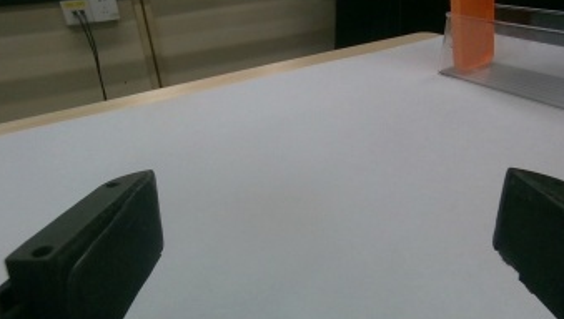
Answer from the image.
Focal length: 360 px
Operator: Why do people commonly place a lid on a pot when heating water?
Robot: A lid traps heat and steam, so the water boils sooner.
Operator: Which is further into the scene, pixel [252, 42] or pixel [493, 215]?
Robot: pixel [252, 42]
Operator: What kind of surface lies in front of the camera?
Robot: A plain white tabletop.
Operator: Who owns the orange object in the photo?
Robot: The photo cannot tell.
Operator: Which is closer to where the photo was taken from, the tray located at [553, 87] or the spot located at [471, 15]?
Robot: the tray
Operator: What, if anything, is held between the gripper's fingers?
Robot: Nothing; the gripper is empty.
